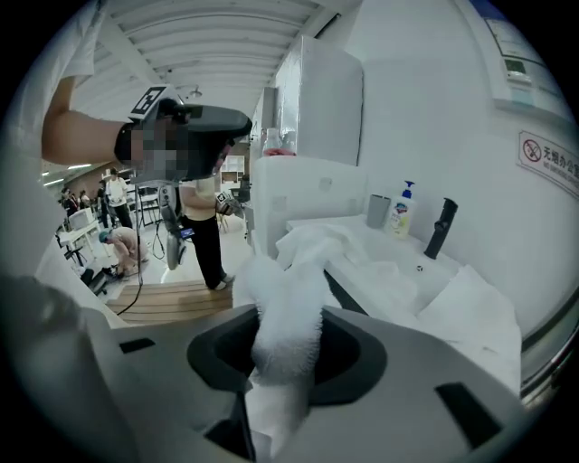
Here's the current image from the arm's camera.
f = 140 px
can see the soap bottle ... Yes.
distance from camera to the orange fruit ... Not in view.
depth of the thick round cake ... No thick round cake visible.
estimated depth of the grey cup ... 45.3 cm.
